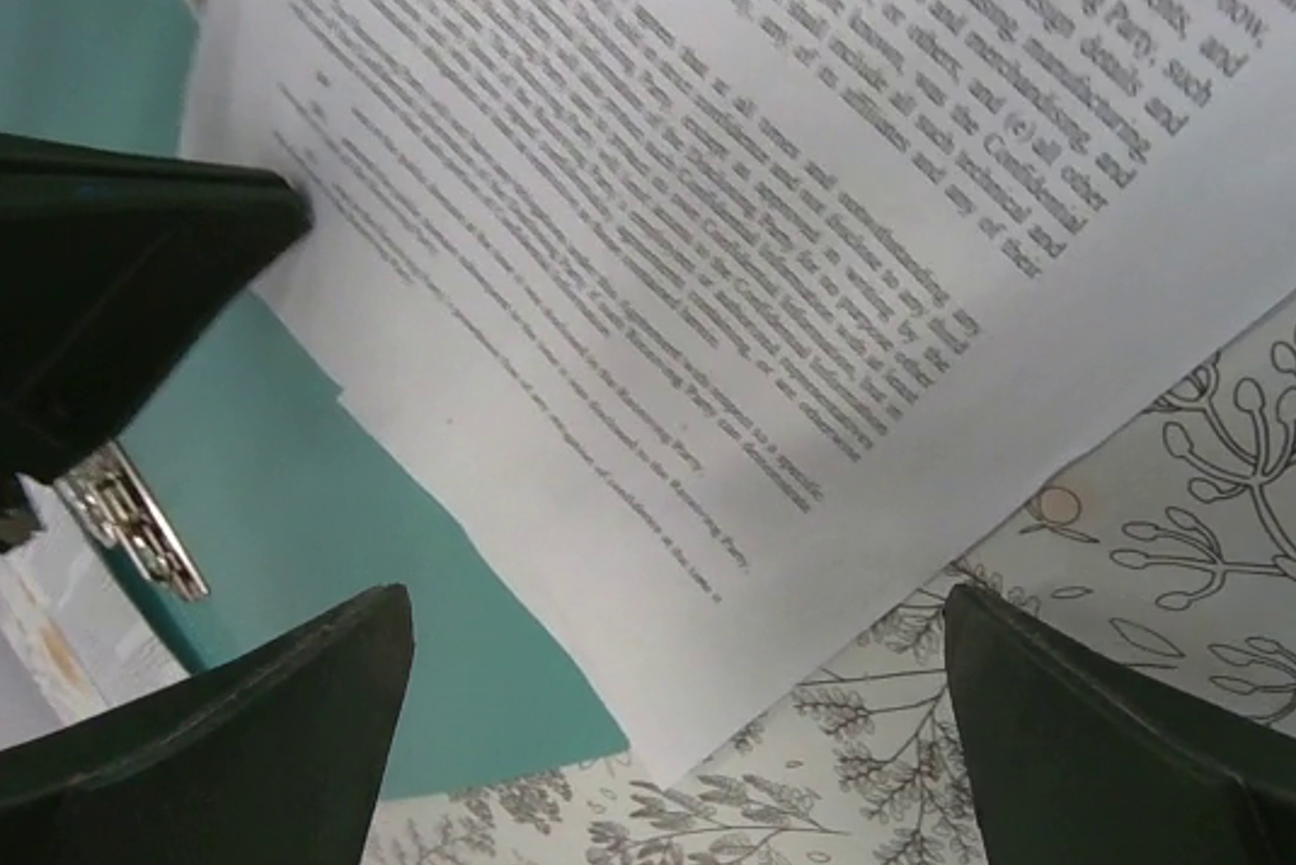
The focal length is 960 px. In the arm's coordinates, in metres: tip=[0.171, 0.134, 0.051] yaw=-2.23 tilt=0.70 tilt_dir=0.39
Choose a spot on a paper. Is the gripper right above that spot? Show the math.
Paper: pixel (761, 226)
Where the gripper would land: (814, 491)
Error right in the image ≈ -0.015 m
Error up in the image ≈ 0.048 m
Image right, in the arm's axes = (cos(yaw), sin(yaw)) = (cos(-2.23), sin(-2.23)) = (-0.612, -0.790)
Image up, in the arm's axes = (-sin(yaw), cos(yaw)) = (0.790, -0.612)
Move = error right × image right + error up × image up = -0.015 × (-0.612, -0.790) + 0.048 × (0.790, -0.612) = (0.047, -0.018) m
Goal = tip + move = (0.171, 0.134) + (0.047, -0.018) = (0.218, 0.116) m
Length of the move = √(0.047² + (-0.018)²) = 0.050 m
Lined up (within 0.02 m)? 0.050 ≥ 0.02, so no
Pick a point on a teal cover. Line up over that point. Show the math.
Teal cover: pixel (66, 27)
Where the gripper would land: (814, 491)
Error right in the image ≈ -0.252 m
Error up in the image ≈ 0.068 m
Image right, in the arm's axes = (cos(yaw), sin(yaw)) = (cos(-2.23), sin(-2.23)) = (-0.612, -0.790)
Image up, in the arm's axes = (-sin(yaw), cos(yaw)) = (0.790, -0.612)
Move = error right × image right + error up × image up = -0.252 × (-0.612, -0.790) + 0.068 × (0.790, -0.612) = (0.208, 0.157) m
Goal = tip + move = (0.171, 0.134) + (0.208, 0.157) = (0.379, 0.291) m
Length of the move = √(0.208² + 0.157²) = 0.261 m
Lined up already (within 0.02 m)? 0.261 ≥ 0.02, so no
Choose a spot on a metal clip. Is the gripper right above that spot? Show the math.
Metal clip: pixel (105, 488)
Where the gripper would land: (814, 491)
Error right in the image ≈ -0.323 m
Error up in the image ≈ -0.109 m
Image right, in the arm's axes = (cos(yaw), sin(yaw)) = (cos(-2.23), sin(-2.23)) = (-0.612, -0.790)
Image up, in the arm's axes = (-sin(yaw), cos(yaw)) = (0.790, -0.612)
Move = error right × image right + error up × image up = -0.323 × (-0.612, -0.790) + (-0.109) × (0.790, -0.612) = (0.112, 0.322) m
Goal = tip + move = (0.171, 0.134) + (0.112, 0.322) = (0.283, 0.456) m
Length of the move = √(0.112² + 0.322²) = 0.341 m
Lined up (within 0.02 m)? 0.341 ≥ 0.02, so no
